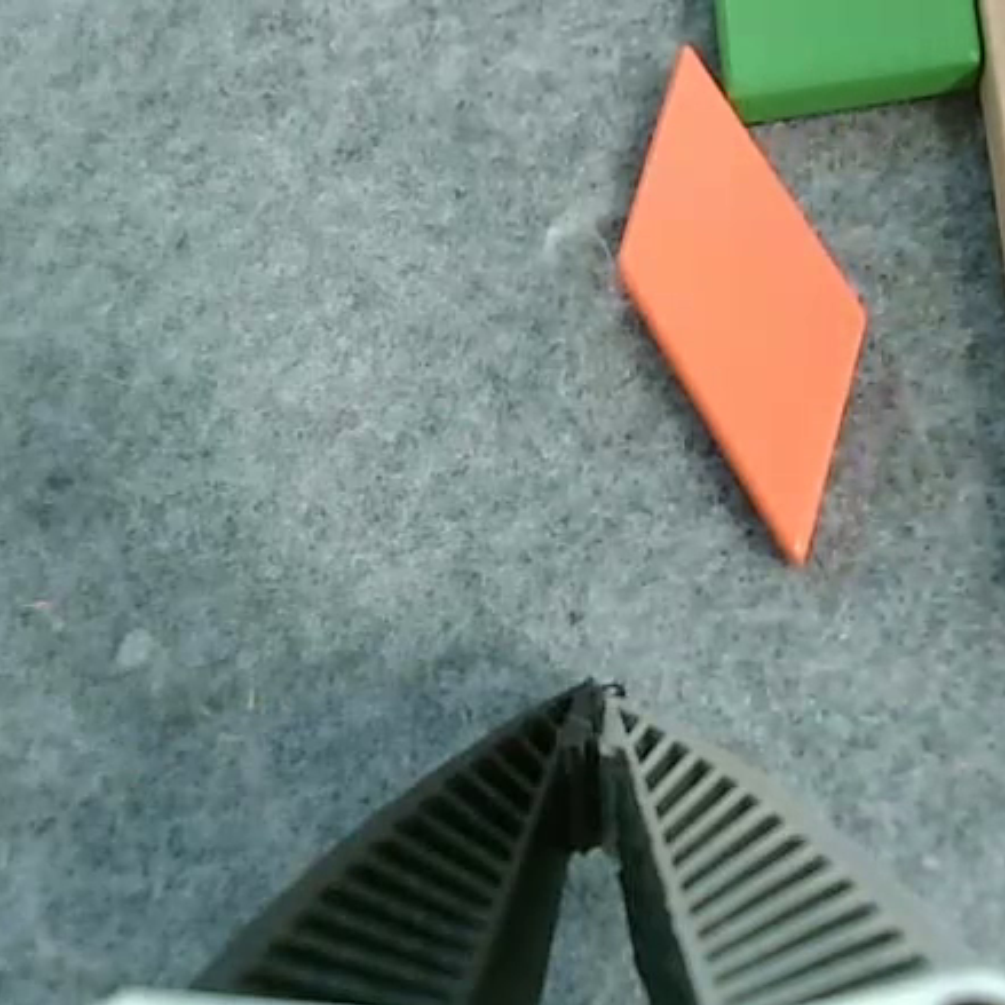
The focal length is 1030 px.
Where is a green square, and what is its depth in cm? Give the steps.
Location: (841, 49)
Edges: (719, 61), (980, 61)
Apparent span = 980 − 719 = 261 px
Physical span ≈ 3.5 cm
Distance from the camera = focal length × physical span ÷ apparent span = 1030 × 3.5 ÷ 261 = 13.8 cm
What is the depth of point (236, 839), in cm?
14.5
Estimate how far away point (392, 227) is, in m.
0.157
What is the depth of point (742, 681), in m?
0.138
